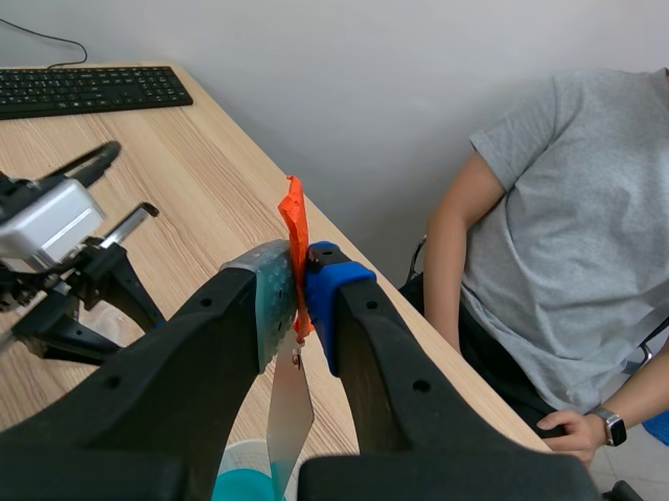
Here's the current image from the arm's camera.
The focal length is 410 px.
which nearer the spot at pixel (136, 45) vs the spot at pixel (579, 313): The spot at pixel (579, 313).
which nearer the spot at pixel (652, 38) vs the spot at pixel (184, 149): The spot at pixel (184, 149).
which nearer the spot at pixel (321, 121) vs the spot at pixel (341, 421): The spot at pixel (341, 421).
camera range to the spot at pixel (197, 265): 51.7 centimeters.
